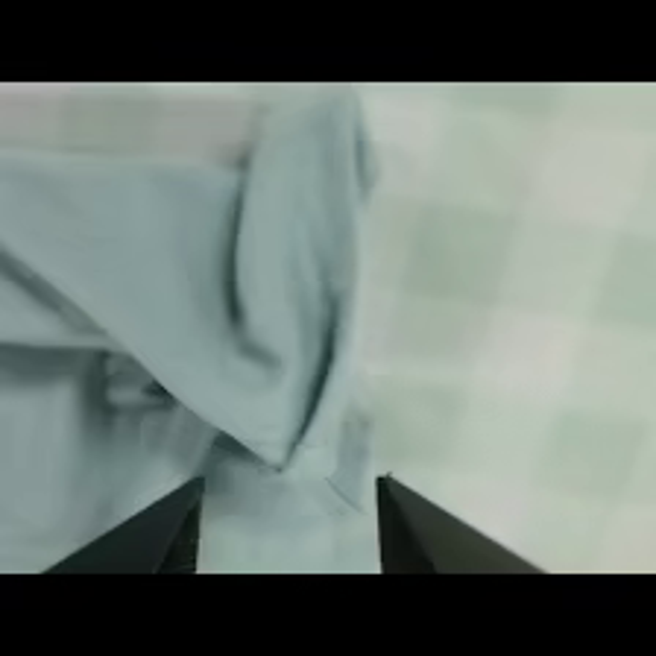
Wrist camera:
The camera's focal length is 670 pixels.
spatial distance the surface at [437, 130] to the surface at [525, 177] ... 4.1 cm
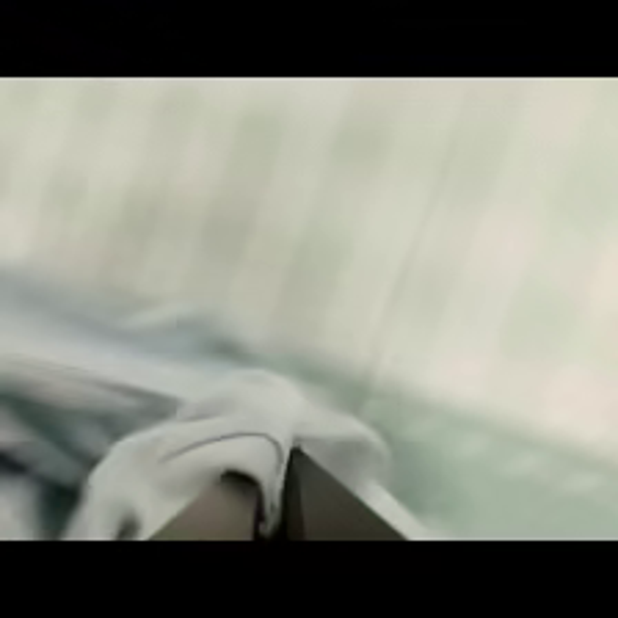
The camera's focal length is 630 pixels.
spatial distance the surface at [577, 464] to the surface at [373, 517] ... 30.6 cm
